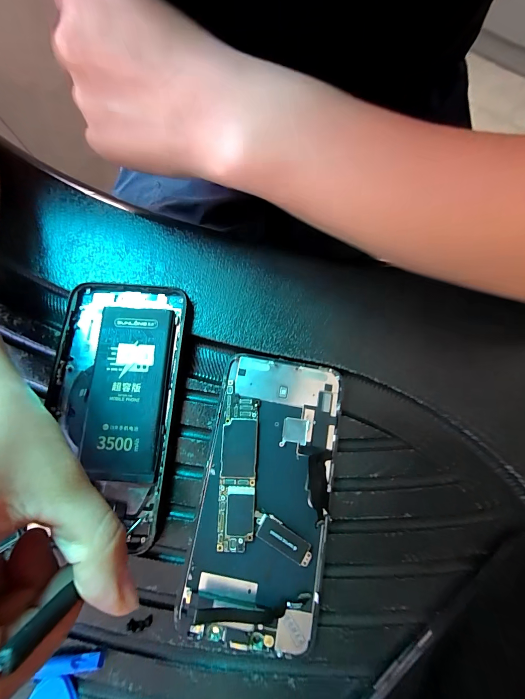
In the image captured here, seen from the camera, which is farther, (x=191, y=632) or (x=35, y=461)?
(x=191, y=632)

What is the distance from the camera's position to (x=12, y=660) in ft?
0.281

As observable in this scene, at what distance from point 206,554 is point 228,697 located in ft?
0.209

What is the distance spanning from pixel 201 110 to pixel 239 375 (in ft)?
0.449

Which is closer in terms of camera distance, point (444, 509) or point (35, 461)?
point (35, 461)

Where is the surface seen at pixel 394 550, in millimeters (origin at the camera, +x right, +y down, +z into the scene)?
(73, 111, 166)

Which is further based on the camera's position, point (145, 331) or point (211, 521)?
point (145, 331)

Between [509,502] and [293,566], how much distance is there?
0.127m

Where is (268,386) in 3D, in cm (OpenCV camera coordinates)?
(0.4, 2.3, 18.5)

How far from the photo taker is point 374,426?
183 mm

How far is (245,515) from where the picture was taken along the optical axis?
0.164 metres

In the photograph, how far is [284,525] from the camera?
163 mm

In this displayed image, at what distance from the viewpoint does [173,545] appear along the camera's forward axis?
0.546 feet

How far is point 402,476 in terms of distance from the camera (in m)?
0.174

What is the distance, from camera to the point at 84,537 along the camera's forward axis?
4.39 inches

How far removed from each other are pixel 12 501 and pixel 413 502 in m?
0.186

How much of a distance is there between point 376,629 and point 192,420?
0.147 m

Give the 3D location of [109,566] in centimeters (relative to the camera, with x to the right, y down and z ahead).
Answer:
(-5.7, 8.1, 11.3)

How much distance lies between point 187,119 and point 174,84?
0.048ft

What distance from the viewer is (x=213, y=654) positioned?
0.506ft

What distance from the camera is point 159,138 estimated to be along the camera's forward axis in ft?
0.508
